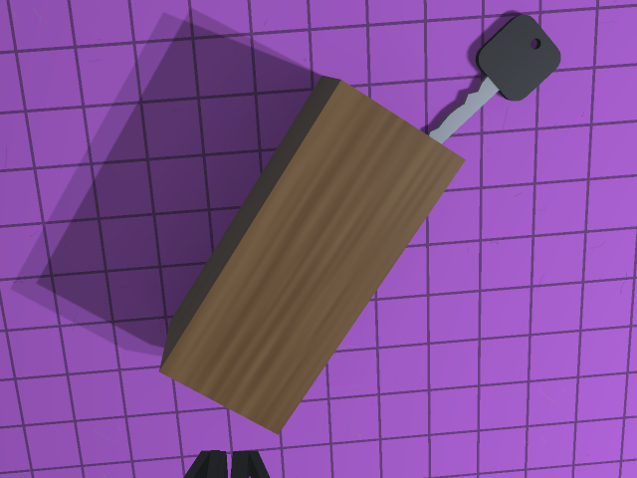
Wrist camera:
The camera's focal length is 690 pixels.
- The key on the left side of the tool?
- No.
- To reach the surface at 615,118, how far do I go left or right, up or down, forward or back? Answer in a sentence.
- Shift 138 mm right, 4 mm up and 175 mm forward.
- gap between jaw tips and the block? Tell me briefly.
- roughly 115 mm
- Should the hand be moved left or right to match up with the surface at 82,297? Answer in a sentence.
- I'm going with left.
